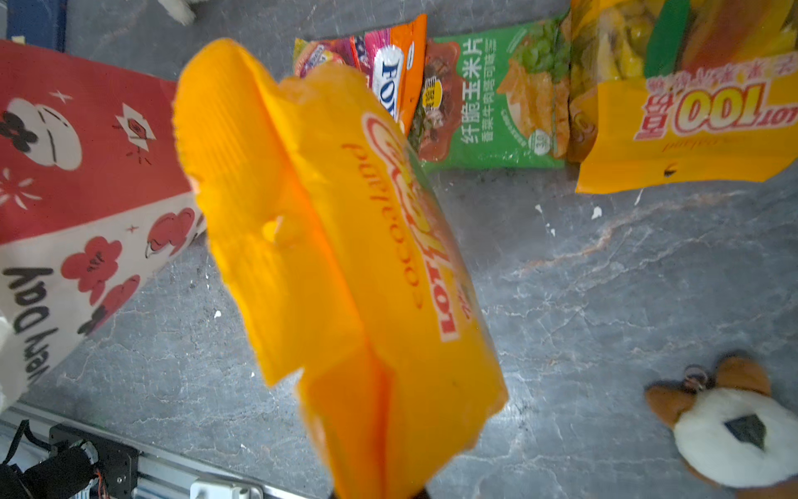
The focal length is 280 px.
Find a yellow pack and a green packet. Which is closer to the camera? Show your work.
Yellow pack: pixel (685, 70), depth ≈ 18.5 cm
Green packet: pixel (491, 111), depth ≈ 25.3 cm
Comparison: 18.5 < 25.3
Closer to the camera: yellow pack
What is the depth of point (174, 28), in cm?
40.2
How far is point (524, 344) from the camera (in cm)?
27.1
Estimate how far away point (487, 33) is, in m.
0.255
